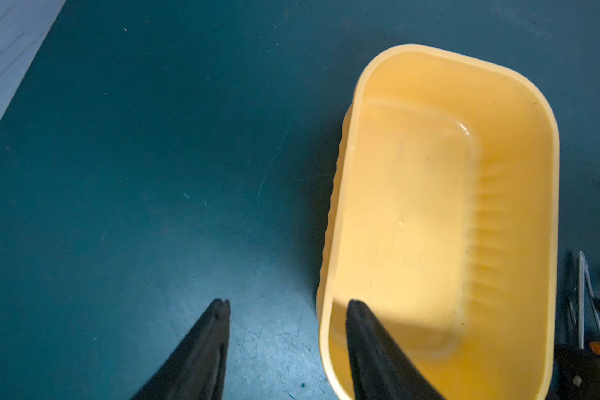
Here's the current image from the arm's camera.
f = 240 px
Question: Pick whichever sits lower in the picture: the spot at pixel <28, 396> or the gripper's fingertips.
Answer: the spot at pixel <28, 396>

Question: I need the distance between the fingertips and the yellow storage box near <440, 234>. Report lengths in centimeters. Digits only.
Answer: 19.5

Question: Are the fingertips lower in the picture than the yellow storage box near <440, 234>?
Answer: yes

